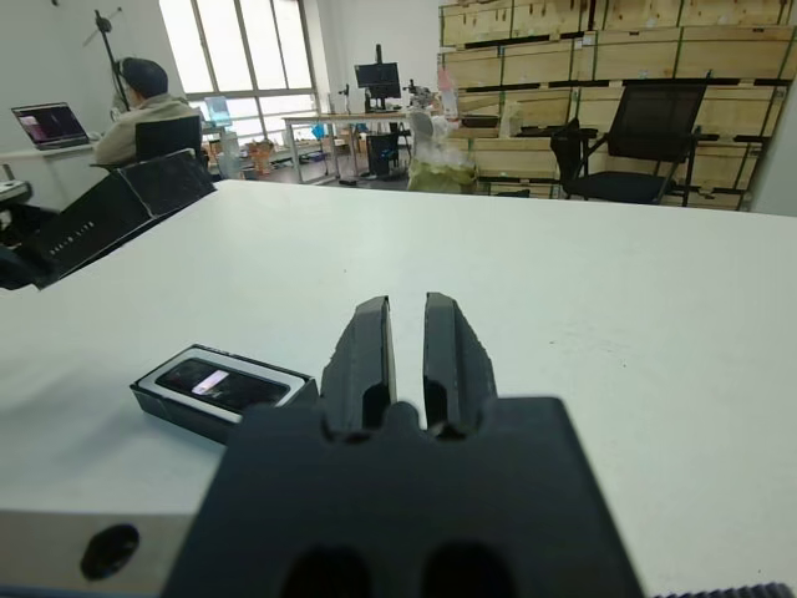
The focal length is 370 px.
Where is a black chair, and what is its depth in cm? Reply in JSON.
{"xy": [636, 145], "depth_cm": 193.1}
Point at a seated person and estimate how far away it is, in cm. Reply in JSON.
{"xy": [145, 106], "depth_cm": 183.0}
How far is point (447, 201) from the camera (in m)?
0.674
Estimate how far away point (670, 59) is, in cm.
187.3
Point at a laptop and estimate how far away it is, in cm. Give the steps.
Position in the image: (50, 123)
Edge pixels: (47, 103), (52, 147)
Apparent span = √((52 − 47)² + (147 − 103)²) = 44 px
Physical span ≈ 23.0 cm
Depth = focal length × physical span ÷ apparent span = 370 × 23.0 ÷ 44 = 193.4 cm
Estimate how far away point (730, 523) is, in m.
0.153
